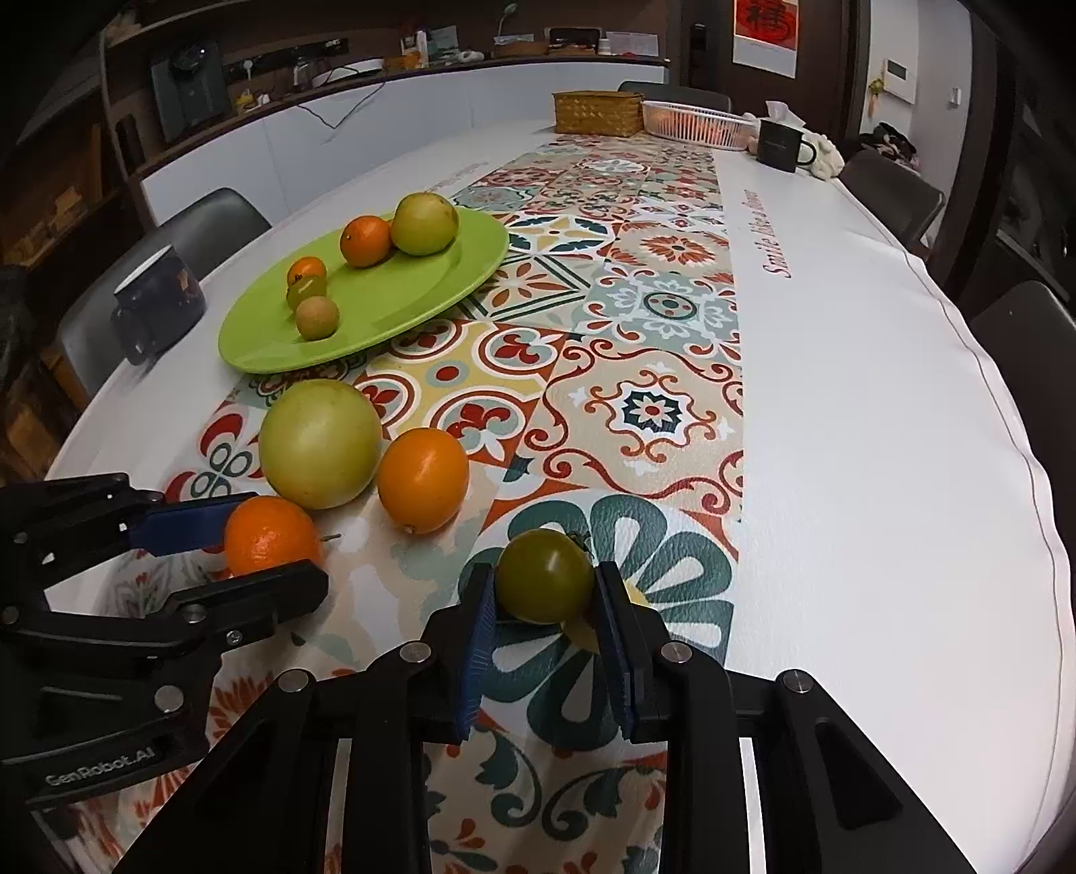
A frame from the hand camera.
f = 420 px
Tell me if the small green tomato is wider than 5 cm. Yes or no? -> No.
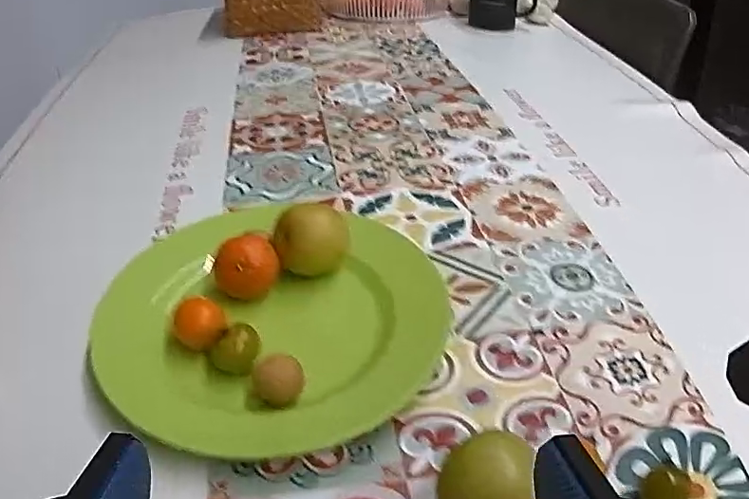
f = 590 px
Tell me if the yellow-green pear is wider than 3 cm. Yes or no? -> Yes.
